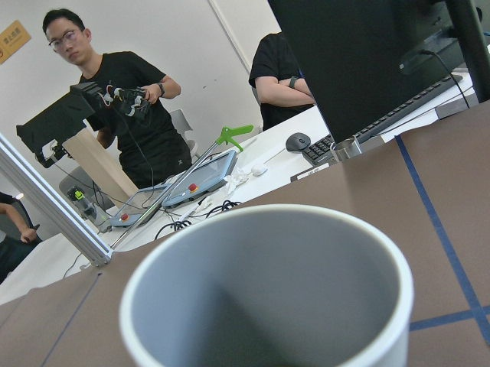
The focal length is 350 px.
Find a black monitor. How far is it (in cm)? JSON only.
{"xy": [356, 47], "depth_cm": 65.4}
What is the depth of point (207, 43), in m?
2.507
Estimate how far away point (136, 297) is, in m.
0.109
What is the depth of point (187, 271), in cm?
13.4
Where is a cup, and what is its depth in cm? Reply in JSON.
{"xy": [278, 284], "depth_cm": 15.3}
